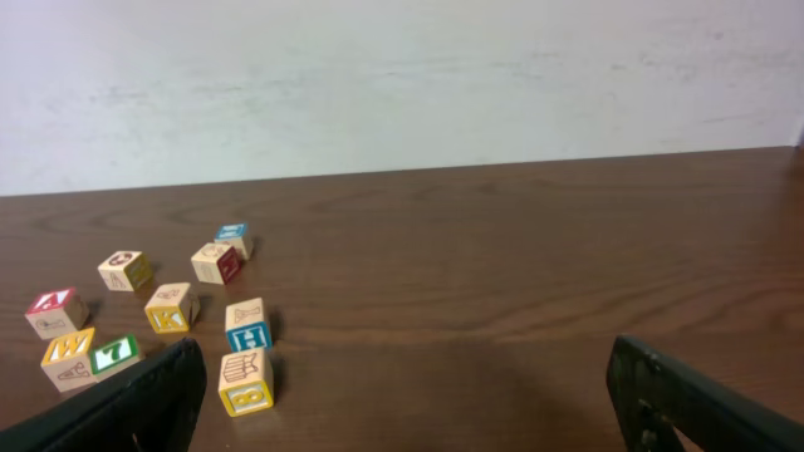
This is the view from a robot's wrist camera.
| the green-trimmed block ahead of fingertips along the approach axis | 6 inches. |
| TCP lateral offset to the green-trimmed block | Left by 8 inches. |
